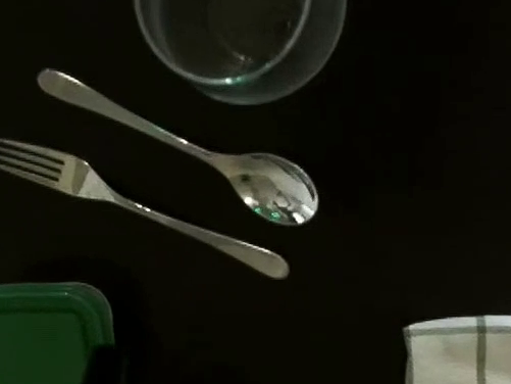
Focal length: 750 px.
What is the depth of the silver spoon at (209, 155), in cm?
42.1
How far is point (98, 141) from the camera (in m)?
0.429
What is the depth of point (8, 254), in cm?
46.4
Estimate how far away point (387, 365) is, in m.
0.428
